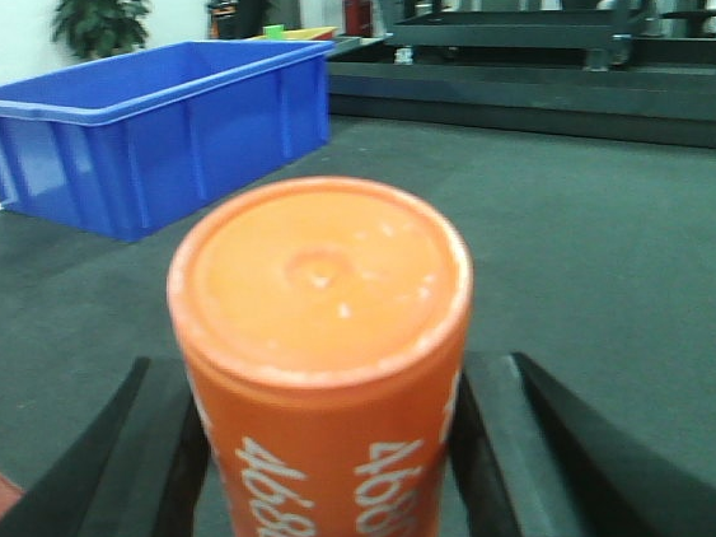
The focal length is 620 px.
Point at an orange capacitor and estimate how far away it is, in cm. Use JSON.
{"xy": [318, 362], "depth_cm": 8.3}
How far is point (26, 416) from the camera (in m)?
0.51
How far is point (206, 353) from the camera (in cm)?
8.5
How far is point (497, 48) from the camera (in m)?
1.87
